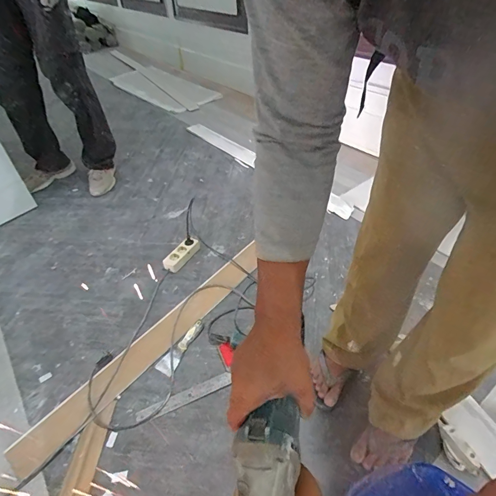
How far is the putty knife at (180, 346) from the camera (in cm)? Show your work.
Edges: (200, 320), (161, 372)
Real size parallel to the image plane ≈ 19.6 cm
Size in the image = sqrt((200 - 161)^2 + (372 - 320)^2) = 65 px
Focal length ≈ 350 px
Depth = focal length * real size / size in the image = 350 * 19.6 / 65 = 105.5 cm
